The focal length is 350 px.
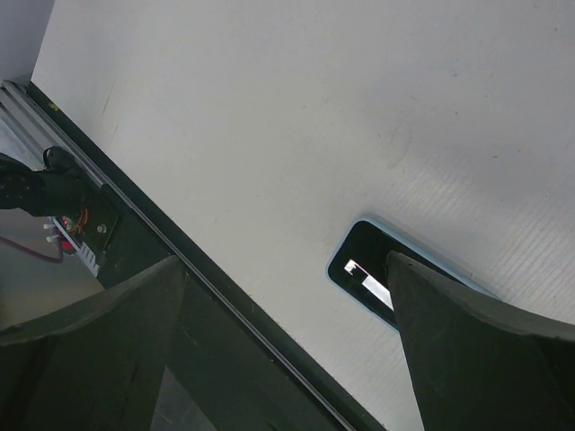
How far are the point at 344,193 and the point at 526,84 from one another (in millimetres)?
170

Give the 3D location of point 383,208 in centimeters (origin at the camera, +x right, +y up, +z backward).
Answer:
(8.8, 1.1, -32.7)

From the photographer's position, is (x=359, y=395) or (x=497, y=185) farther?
(x=359, y=395)

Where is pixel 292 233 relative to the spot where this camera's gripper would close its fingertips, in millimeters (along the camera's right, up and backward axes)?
(6, 4, -224)

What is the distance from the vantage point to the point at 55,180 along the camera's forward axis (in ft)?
1.60

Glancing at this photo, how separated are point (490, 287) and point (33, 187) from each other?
537 millimetres

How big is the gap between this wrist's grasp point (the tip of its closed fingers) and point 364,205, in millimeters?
203

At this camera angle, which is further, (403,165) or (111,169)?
(111,169)

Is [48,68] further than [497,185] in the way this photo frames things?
Yes

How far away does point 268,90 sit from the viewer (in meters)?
0.38

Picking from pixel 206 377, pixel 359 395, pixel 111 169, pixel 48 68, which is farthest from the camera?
pixel 48 68

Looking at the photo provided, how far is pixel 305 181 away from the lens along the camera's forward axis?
36.4 centimetres

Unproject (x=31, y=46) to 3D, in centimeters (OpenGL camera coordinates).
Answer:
(-46.3, 31.4, -62.6)

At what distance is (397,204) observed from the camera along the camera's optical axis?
32.1cm

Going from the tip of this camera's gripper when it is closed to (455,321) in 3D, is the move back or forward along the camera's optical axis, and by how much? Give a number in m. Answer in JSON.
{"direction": "back", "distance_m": 0.061}

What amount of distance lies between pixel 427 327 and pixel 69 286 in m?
0.61

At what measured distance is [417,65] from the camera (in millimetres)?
309

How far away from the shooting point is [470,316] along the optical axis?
82 millimetres

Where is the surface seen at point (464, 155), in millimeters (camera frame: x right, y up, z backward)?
(149, 54, -294)

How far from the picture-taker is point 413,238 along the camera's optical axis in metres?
0.32

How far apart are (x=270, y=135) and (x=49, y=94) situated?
447 mm

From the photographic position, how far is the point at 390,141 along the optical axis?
0.32 metres

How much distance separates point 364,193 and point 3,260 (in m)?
0.72

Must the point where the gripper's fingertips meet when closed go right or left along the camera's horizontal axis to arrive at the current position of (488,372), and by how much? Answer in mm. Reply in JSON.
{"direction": "right", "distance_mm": 44}

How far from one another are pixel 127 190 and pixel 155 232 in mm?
83

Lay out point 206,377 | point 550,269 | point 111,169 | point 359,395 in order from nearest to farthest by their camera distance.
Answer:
point 550,269, point 359,395, point 206,377, point 111,169

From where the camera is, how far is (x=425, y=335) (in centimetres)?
10.9
